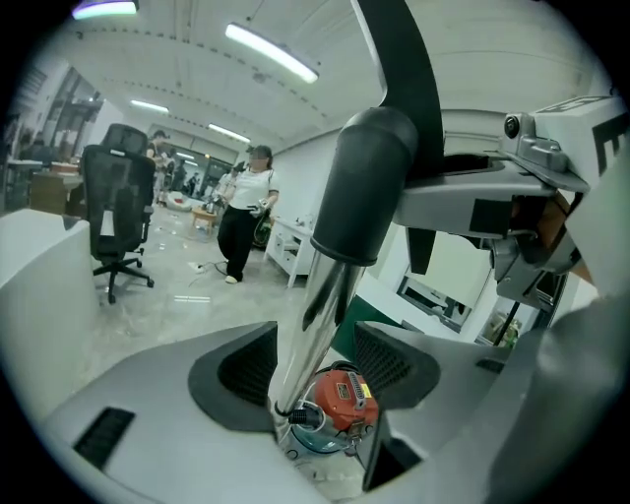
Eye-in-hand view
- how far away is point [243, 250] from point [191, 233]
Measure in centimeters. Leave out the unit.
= 173
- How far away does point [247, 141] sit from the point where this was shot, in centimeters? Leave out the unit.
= 342
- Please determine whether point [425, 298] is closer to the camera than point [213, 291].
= no
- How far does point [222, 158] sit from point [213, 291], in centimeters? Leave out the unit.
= 488
